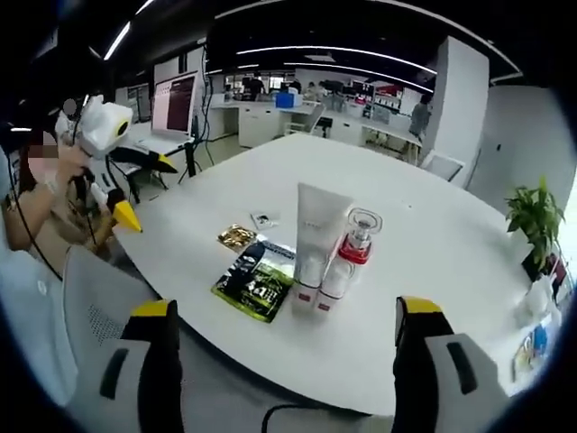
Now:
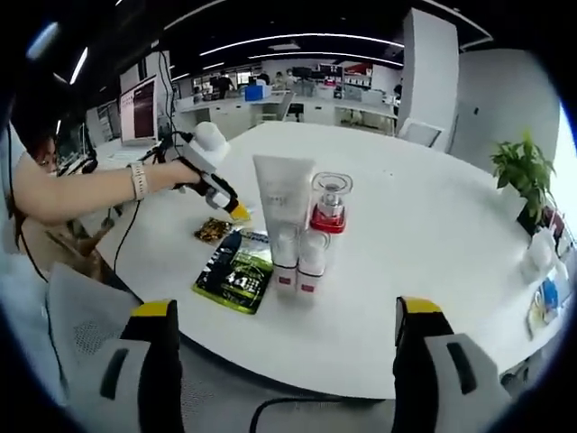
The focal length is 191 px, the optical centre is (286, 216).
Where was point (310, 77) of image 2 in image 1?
[341, 91]
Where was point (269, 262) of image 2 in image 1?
[289, 276]
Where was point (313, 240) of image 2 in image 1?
[339, 267]
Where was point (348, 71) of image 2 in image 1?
[379, 91]
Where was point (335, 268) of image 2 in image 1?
[348, 291]
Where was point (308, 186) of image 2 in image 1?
[344, 219]
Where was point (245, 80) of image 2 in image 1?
[277, 85]
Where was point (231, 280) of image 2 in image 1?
[251, 288]
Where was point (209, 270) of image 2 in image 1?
[230, 275]
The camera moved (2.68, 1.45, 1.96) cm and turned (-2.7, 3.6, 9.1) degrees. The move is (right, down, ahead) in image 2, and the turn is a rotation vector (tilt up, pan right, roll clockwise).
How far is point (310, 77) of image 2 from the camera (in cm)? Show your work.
Match in image 1: (341, 91)
Lens distortion: too large to triangulate
Depth by eye ~ 375.2 cm
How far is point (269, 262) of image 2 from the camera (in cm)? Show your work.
Match in image 1: (289, 276)
Lens distortion: small
Without the rotation = (289, 276) rotated by (2.7, -3.6, -9.1) degrees = (286, 266)
Disparity in x = 286 - 269 = 17 px
Pixels from centre = 286 - 286 = 0 px
Depth = (focal length * move right - pixels from centre * move ahead) / disparity = (191 * 2.68 - 0 * 1.96) / 17 = (511.88 - 0) / 17 = 511.88 / 17 = 30.1 cm
